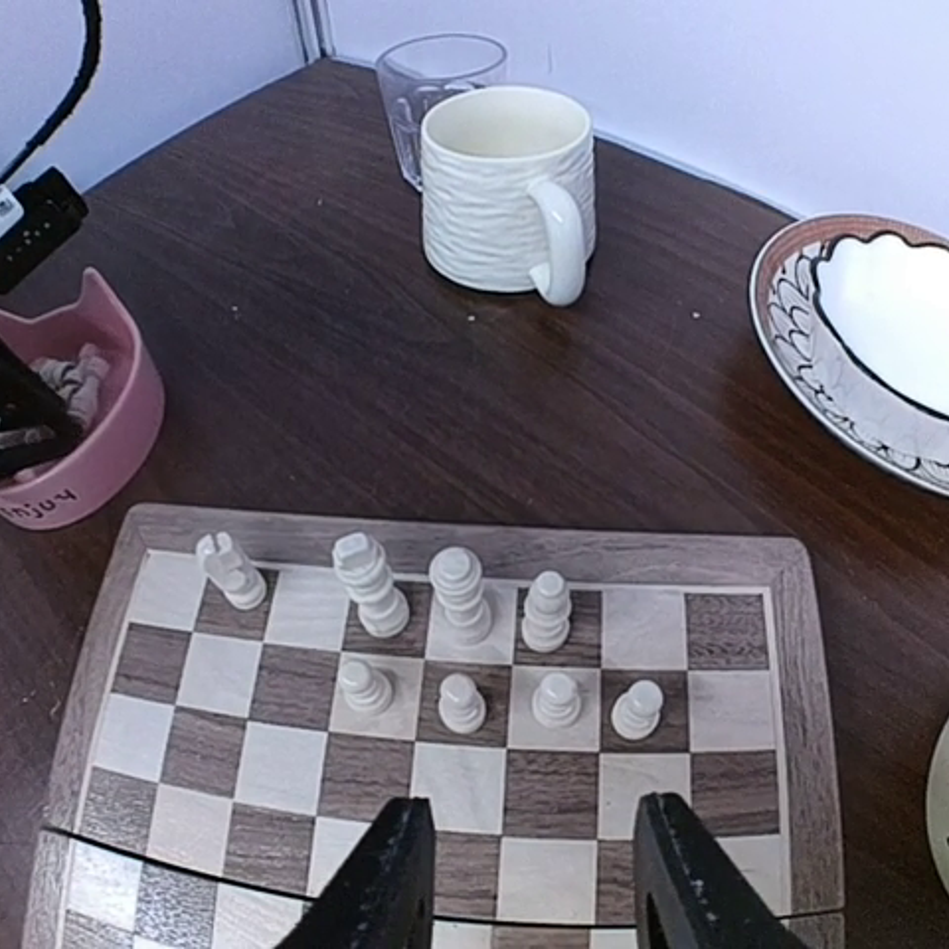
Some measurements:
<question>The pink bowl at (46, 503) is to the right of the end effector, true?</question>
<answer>no</answer>
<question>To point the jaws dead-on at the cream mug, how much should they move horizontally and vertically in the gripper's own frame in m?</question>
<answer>left: 0.017 m, up: 0.082 m</answer>
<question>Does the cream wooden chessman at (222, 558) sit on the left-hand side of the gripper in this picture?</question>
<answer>yes</answer>
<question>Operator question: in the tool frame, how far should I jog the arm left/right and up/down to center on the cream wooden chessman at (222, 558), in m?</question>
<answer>left: 0.105 m, down: 0.025 m</answer>
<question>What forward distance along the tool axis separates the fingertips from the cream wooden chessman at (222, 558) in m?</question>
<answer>roughly 0.119 m</answer>
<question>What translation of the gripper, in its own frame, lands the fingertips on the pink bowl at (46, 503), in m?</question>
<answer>left: 0.230 m, down: 0.033 m, forward: 0.172 m</answer>
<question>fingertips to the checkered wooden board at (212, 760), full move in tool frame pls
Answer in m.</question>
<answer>left: 0.111 m, down: 0.088 m, forward: 0.082 m</answer>
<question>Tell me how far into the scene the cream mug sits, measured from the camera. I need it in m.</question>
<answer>roughly 0.315 m</answer>
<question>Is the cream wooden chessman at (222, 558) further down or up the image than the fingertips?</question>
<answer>up</answer>
